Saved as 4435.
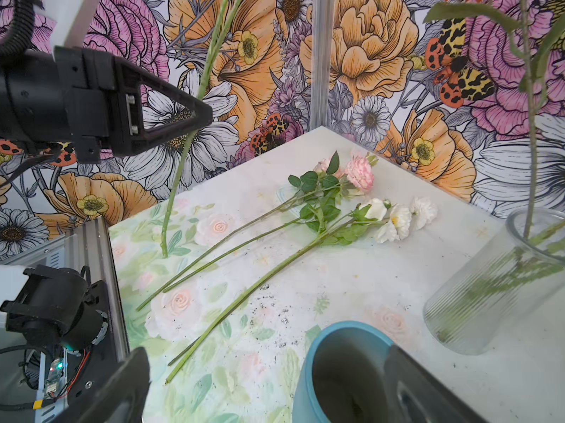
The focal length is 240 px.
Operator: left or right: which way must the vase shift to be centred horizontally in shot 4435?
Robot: Left.
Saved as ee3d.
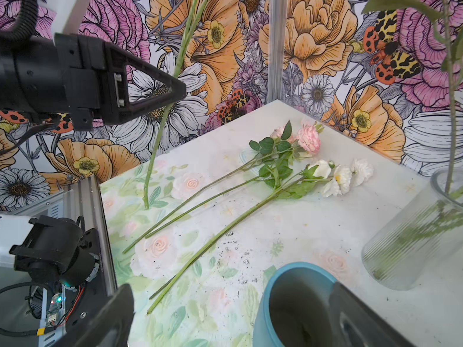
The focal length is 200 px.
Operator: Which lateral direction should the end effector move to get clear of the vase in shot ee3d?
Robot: Left.
